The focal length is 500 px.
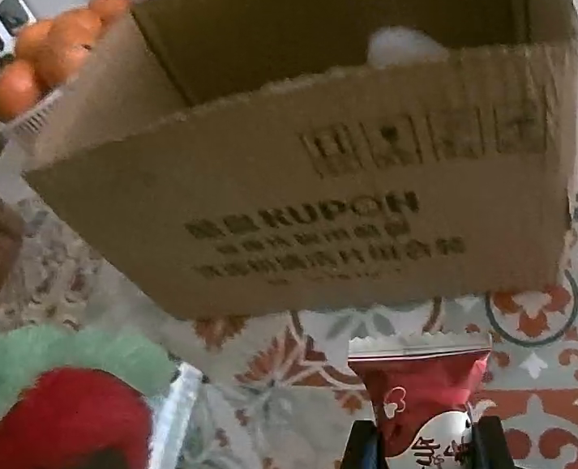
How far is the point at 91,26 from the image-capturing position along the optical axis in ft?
1.68

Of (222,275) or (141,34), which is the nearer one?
(222,275)

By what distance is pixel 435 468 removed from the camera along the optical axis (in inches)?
3.88

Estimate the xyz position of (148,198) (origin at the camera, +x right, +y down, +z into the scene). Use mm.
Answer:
(-59, -16, 205)

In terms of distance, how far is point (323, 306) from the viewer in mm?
274

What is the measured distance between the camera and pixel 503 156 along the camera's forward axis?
155 millimetres

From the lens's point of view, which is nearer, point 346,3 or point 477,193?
point 477,193

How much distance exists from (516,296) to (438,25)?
16.2cm

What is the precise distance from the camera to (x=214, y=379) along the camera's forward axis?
287 mm

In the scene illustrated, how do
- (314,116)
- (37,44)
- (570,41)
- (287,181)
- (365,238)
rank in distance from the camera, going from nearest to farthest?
(570,41) < (314,116) < (287,181) < (365,238) < (37,44)

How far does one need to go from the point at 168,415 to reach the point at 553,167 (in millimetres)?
227

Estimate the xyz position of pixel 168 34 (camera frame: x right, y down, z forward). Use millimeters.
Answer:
(-83, -128, 299)

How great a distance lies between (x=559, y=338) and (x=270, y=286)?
0.15m

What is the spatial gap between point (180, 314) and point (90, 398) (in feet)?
0.59

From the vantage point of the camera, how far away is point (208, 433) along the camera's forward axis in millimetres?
268

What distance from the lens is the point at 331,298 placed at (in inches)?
10.37

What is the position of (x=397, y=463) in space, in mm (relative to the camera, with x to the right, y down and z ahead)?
(23, 51, 101)

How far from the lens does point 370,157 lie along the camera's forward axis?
0.17 m

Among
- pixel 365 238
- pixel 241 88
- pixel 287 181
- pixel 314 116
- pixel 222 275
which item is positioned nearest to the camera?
pixel 314 116

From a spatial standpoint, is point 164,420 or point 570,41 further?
point 164,420

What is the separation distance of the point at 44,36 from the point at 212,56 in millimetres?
409

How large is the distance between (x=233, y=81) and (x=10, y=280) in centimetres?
31.1

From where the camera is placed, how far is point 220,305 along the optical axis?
28.6 centimetres
